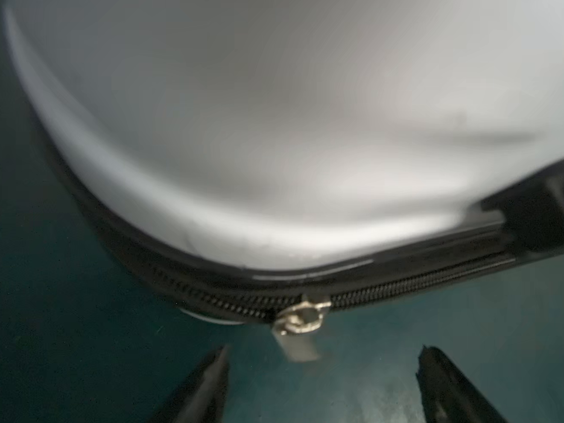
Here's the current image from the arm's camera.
Q1. Give me the depth of the surface at column 58, row 284. Answer in a sentence.
A1. The depth of the surface at column 58, row 284 is 6.9in.

Q2. Let me know the depth of the surface at column 81, row 334. Answer in a sentence.
A2. Seen from the camera, the surface at column 81, row 334 lies at a depth of 6.6in.

Q3. From where the camera sits, does the surface at column 528, row 384 lie nearer than the surface at column 160, row 343? Write 1 for yes and 0 for no.
A3. 0

Q4. Is the surface at column 2, row 203 at less than 20in from the camera? Write 1 for yes and 0 for no.
A4. 1

Q5. the camera and the surface at column 376, row 385 more than 10in apart? Write 1 for yes and 0 for no.
A5. 0

Q6. What's the depth to the surface at column 258, row 336? Answer in a sentence.
A6. From the lens, the surface at column 258, row 336 is about 7.3in away.

Q7. Find the distance between the surface at column 258, row 336 and the surface at column 58, row 284. Answer in a sentence.
A7. The vector from the surface at column 258, row 336 to the surface at column 58, row 284 has a length of 4.4in.

